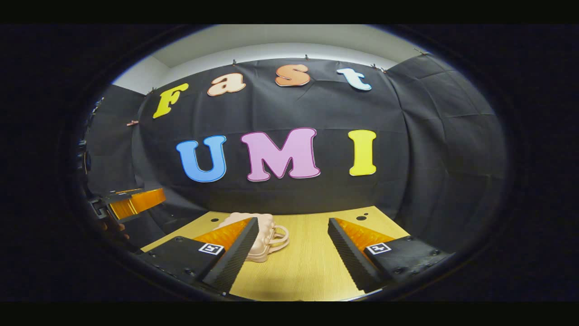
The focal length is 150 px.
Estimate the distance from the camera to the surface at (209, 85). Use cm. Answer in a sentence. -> In camera coordinates, the surface at (209, 85) has a depth of 64.2 centimetres.
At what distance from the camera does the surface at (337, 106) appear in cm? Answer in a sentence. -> The estimated depth of the surface at (337, 106) from the camera is 68.4 centimetres.
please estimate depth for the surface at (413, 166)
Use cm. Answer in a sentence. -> From the look of it, the surface at (413, 166) is 67.3 centimetres from the camera.
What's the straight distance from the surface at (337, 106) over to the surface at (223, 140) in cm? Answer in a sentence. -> The distance of the surface at (337, 106) from the surface at (223, 140) is about 64.8 centimetres.
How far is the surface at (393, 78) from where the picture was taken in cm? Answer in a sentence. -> The camera sees the surface at (393, 78) at a depth of 65.2 centimetres.
